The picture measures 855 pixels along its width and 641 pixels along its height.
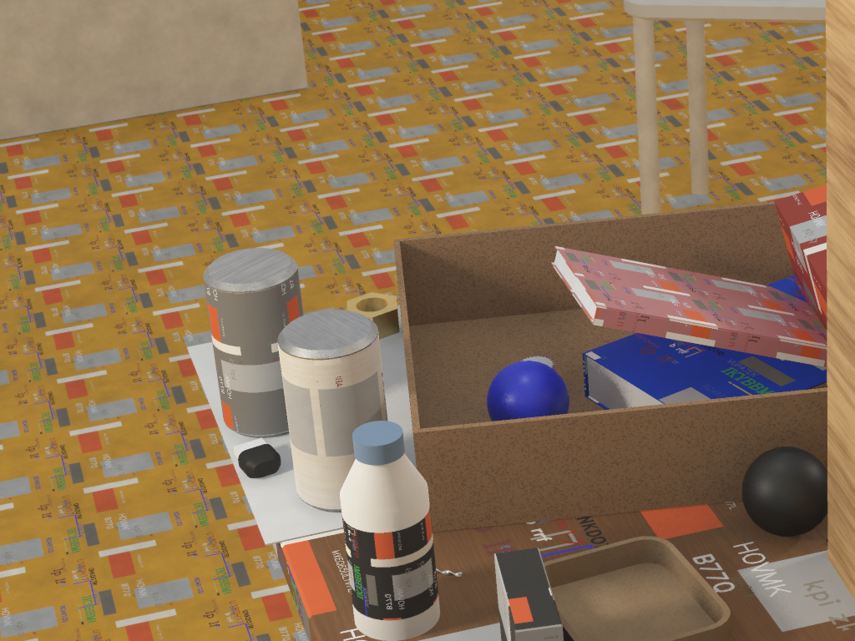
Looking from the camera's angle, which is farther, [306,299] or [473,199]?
[473,199]

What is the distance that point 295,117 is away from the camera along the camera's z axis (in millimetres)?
4023

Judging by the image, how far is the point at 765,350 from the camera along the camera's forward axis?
4.825 ft

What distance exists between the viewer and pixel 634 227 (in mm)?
1679

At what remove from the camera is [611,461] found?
1.426 metres

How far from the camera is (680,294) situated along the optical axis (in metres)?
1.540

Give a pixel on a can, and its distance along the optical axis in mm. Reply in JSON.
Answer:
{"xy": [329, 397], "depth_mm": 1430}

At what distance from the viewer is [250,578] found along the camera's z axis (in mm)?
2662

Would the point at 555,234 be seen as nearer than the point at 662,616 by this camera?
No

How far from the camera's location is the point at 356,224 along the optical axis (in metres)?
3.573

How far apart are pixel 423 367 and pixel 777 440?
317 millimetres

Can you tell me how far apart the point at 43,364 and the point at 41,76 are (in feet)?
3.101

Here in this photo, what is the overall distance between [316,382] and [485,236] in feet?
0.963

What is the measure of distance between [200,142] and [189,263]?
515mm

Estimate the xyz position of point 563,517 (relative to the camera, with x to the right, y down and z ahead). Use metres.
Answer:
(0.088, 0.128, 1.443)

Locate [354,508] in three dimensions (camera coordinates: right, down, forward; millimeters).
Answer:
(-43, 111, 1304)

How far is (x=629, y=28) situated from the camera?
14.100 feet

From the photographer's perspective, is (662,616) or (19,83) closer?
(662,616)
